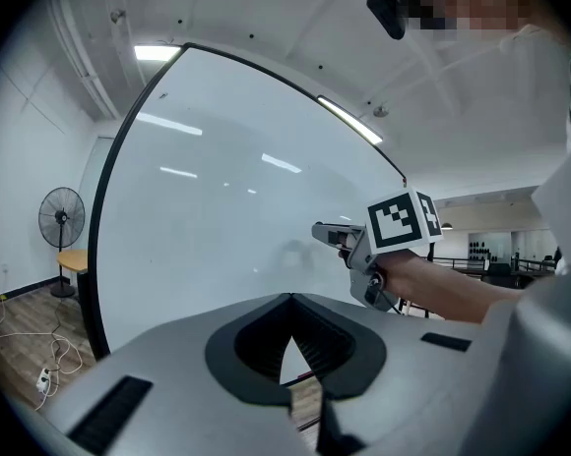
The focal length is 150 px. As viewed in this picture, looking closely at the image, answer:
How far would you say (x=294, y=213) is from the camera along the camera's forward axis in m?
0.34

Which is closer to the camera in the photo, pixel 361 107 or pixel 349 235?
pixel 349 235

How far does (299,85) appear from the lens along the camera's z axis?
5.377 ft

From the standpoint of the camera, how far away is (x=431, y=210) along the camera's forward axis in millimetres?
129

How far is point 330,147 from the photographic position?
1.303 feet

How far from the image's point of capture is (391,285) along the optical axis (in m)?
0.16

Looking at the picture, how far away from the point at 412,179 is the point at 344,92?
2.08 m

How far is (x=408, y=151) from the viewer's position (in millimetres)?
2306

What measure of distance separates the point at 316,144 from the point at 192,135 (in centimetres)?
30.6

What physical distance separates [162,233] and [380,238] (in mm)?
316

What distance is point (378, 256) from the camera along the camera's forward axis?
160mm

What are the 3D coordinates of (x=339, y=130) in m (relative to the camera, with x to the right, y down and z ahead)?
(0.179, -0.332, 0.424)

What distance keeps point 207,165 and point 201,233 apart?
0.12 m

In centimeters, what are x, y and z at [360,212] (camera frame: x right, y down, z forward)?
(25.3, -5.0, 46.1)

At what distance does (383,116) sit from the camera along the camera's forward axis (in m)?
1.27

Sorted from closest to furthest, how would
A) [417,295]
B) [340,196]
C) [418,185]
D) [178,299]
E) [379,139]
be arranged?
[417,295], [178,299], [340,196], [379,139], [418,185]

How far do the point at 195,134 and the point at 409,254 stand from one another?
0.39 meters

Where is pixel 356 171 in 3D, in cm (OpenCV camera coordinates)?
(24.6, -19.5, 45.8)

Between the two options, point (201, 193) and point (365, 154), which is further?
point (365, 154)

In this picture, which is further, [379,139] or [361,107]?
[361,107]

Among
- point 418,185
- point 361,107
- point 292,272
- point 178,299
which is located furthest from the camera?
point 418,185

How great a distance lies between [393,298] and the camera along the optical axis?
182mm

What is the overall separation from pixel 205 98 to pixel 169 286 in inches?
14.69
